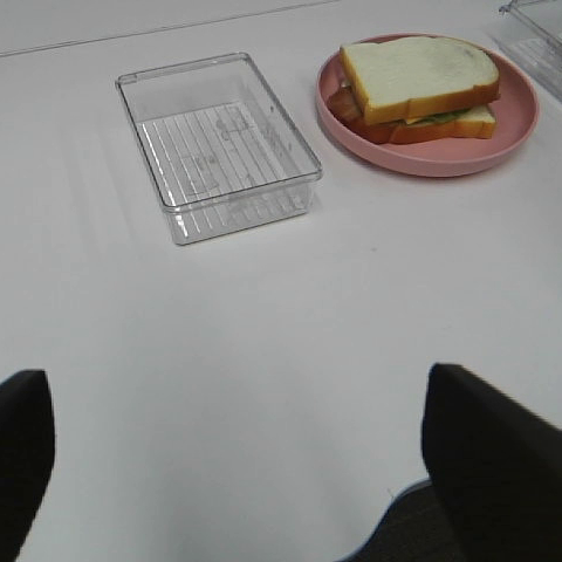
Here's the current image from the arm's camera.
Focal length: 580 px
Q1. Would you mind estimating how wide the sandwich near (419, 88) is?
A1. It's about 14.5 cm across.

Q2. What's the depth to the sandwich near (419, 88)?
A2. Estimated at 52.9 cm.

